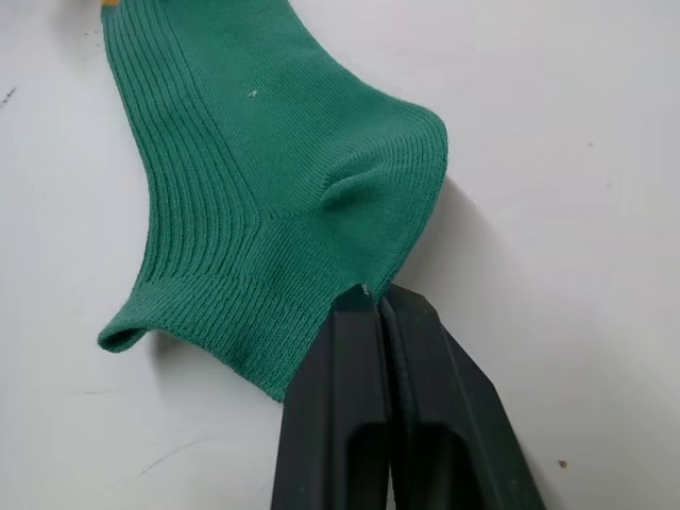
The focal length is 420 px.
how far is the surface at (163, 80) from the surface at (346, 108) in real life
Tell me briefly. Straight-line distance, the surface at (346, 108) to the surface at (163, 80): 7.4 cm.
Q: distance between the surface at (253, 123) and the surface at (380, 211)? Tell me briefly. The real-world distance between the surface at (253, 123) and the surface at (380, 211) is approximately 6.0 cm.
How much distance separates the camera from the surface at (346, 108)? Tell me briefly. The camera sees the surface at (346, 108) at a depth of 13.2 cm.
